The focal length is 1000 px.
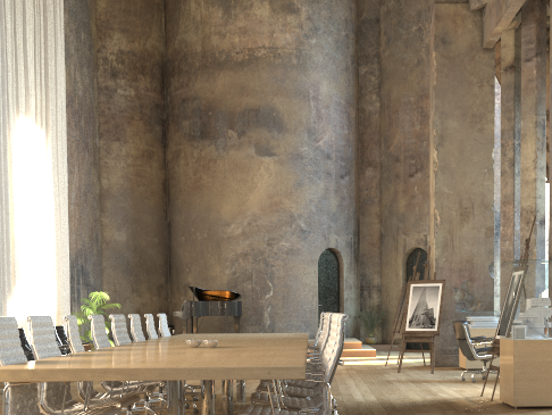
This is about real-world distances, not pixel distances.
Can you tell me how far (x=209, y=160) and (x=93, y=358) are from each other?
19.3 m

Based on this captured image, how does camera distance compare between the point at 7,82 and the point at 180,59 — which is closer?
the point at 7,82

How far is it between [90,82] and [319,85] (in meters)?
5.52

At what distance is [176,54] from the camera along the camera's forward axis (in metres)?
26.3

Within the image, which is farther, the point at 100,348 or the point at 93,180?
the point at 93,180

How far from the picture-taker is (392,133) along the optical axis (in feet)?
85.9

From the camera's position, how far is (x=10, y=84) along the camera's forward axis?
17.5 metres

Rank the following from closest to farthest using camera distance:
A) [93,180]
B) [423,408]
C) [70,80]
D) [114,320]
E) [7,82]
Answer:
[114,320] < [423,408] < [7,82] < [70,80] < [93,180]

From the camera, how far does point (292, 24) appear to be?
83.2 feet

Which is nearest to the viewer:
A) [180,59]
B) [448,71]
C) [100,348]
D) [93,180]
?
[100,348]

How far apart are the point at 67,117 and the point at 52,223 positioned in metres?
3.40

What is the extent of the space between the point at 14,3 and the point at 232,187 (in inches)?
326

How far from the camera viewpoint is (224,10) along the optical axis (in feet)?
83.4

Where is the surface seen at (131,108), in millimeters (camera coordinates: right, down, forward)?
(-3586, -2388, 25863)

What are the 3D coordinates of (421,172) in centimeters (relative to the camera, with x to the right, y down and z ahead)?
(365, -86, 2529)

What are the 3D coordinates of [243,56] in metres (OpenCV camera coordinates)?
(-0.76, -3.58, 25.19)

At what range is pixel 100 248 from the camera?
24893 millimetres

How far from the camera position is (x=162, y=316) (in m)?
11.9

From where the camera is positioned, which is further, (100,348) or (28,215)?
(28,215)

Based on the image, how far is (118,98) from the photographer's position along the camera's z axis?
2567cm

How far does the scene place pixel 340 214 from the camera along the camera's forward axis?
25603 millimetres

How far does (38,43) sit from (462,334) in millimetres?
9991

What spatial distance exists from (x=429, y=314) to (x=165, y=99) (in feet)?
41.9
